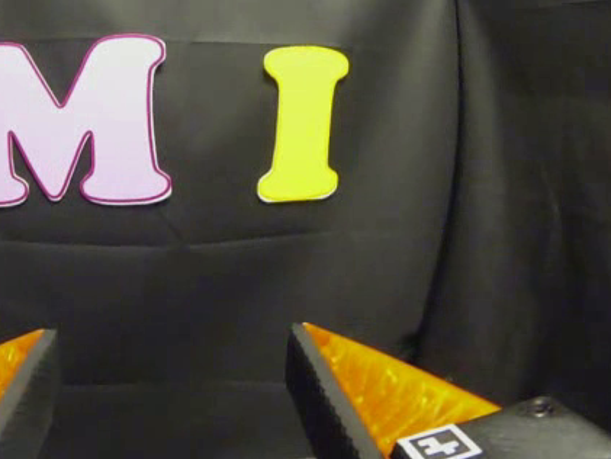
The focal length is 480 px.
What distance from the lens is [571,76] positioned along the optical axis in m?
0.71

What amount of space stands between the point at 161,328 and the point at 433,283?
56.3cm

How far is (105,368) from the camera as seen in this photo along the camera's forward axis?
0.81m

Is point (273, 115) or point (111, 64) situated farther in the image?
point (273, 115)

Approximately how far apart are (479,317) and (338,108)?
0.55 meters

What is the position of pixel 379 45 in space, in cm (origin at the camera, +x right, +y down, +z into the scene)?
(16.0, -39.3, 85.5)

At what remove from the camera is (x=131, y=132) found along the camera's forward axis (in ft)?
2.38

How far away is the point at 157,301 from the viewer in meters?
0.81

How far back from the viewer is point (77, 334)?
77.8 cm

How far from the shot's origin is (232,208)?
0.82 metres

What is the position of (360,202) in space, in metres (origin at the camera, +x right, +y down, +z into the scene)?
(0.105, -0.055, 0.899)

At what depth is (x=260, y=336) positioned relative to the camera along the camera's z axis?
35.30 inches

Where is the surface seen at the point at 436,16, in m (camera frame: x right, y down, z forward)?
(0.296, -0.473, 0.867)

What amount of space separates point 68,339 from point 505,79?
3.230ft

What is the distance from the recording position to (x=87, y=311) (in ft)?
2.54

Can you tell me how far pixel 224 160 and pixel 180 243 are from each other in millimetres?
180

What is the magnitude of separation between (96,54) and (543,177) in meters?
0.82

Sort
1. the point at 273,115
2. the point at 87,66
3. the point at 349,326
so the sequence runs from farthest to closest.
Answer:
the point at 349,326
the point at 273,115
the point at 87,66

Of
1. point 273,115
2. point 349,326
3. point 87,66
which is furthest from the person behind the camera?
point 349,326

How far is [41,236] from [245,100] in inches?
17.47

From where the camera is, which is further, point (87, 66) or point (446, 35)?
point (446, 35)

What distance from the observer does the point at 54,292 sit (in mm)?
745

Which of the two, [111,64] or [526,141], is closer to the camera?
[111,64]
